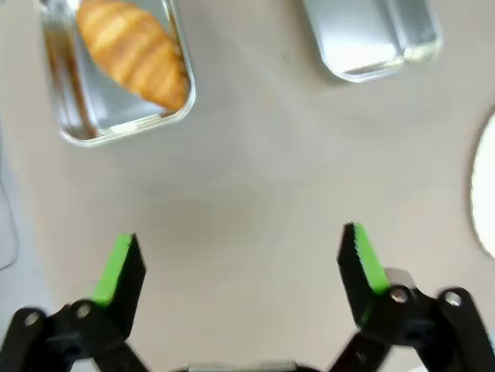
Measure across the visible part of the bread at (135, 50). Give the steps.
Actual size ~ 6.7 cm
Edges: (111, 78), (159, 23)
Size in pixels = sqrt((159 - 111)**2 + (78 - 23)**2) = 73 px
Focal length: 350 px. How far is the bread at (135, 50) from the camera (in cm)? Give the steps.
Depth = focal length * actual size / size in pixels = 350 * 6.7 / 73 = 32.1 cm
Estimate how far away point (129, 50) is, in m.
0.30
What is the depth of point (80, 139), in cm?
29.4
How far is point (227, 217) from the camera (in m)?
0.35
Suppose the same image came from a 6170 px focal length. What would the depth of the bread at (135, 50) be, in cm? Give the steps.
Depth = focal length * actual size / size in pixels = 6170 * 6.7 / 73 = 566.3 cm
